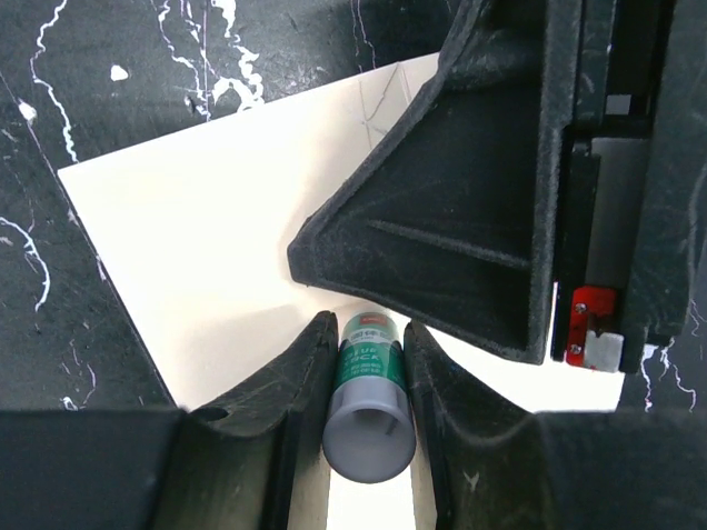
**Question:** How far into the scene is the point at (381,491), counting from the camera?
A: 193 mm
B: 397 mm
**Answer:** A

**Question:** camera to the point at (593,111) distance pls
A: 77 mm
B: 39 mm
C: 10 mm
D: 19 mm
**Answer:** A

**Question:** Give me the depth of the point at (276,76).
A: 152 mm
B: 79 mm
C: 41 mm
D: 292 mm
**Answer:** A

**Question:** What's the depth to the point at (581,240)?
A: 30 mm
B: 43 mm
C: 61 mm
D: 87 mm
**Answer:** D

